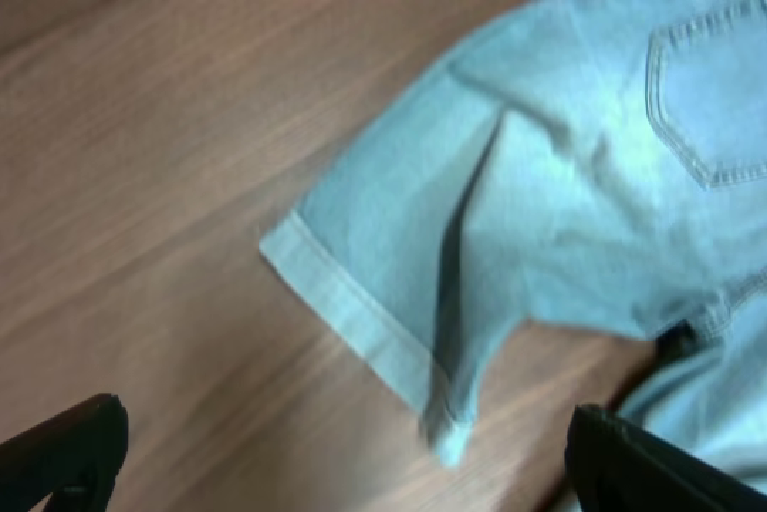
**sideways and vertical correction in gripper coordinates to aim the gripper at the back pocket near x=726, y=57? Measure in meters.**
It's 0.282 meters right and 0.056 meters up in the gripper's frame.

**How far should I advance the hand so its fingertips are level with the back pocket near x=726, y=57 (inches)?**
Something like 12.0 inches.

